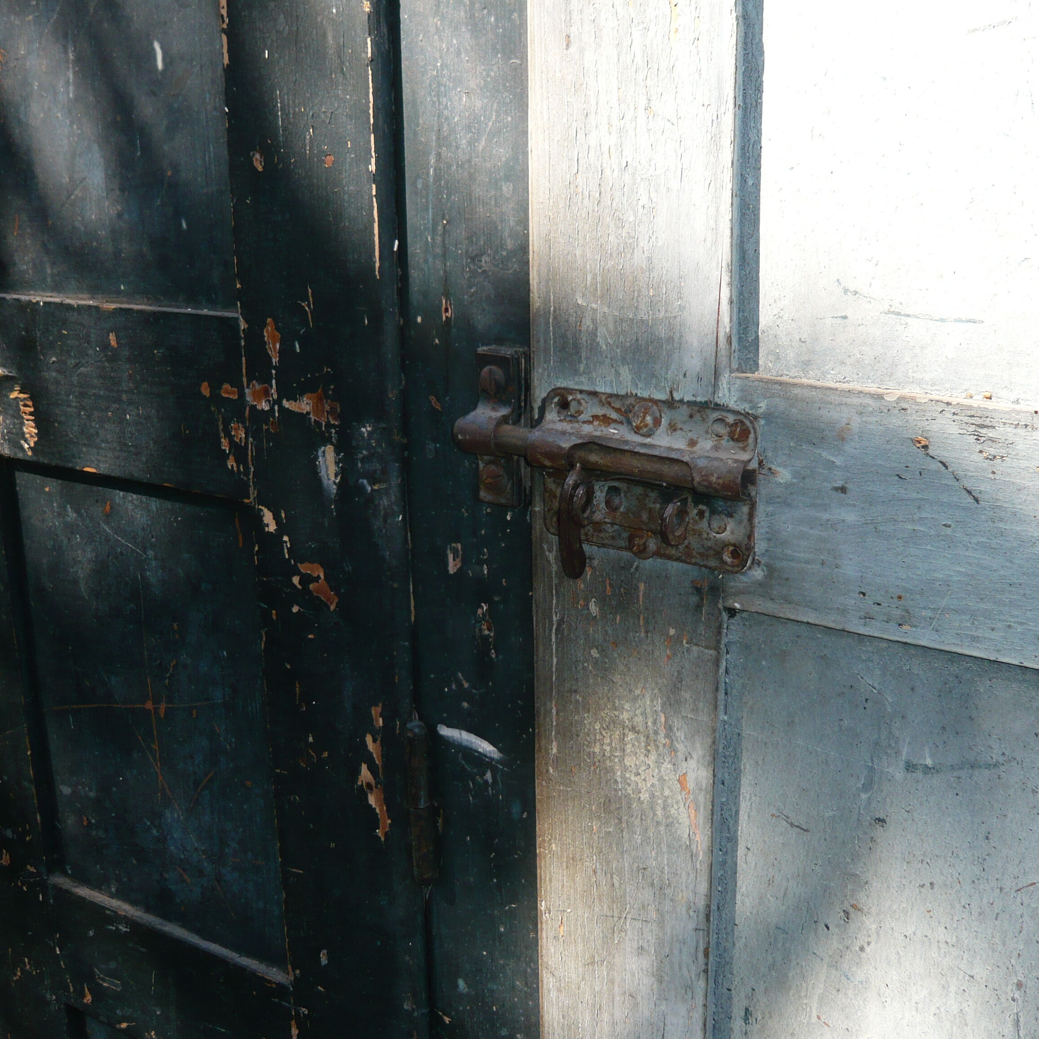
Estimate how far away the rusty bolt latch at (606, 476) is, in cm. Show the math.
Endpoints: (452, 434), (755, 518)
Physical span ~ 13.0 cm
Span in pixels = sqrt((755 - 452)**2 + (518 - 434)**2) = 314 px
Focal length ~ 1360 px
Distance from the camera = focal length * physical span / span in pixels = 1360 * 13.0 / 314 = 56.3 cm
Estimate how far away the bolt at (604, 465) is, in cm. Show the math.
Endpoints: (455, 441), (756, 500)
Physical span ~ 12.7 cm
Span in pixels = sqrt((756 - 455)**2 + (500 - 441)**2) = 307 px
Distance from the camera = focal length * physical span / span in pixels = 1360 * 12.7 / 307 = 56.3 cm
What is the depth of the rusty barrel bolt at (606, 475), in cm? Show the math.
Endpoints: (453, 432), (755, 517)
Physical span ~ 13.0 cm
Span in pixels = sqrt((755 - 453)**2 + (517 - 432)**2) = 314 px
Distance from the camera = focal length * physical span / span in pixels = 1360 * 13.0 / 314 = 56.3 cm
